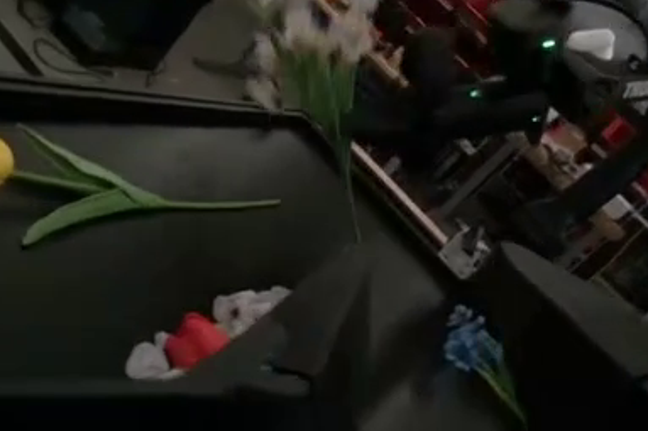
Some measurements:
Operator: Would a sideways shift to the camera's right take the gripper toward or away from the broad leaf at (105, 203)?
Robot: away from
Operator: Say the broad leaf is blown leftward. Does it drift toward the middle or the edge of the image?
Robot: the edge
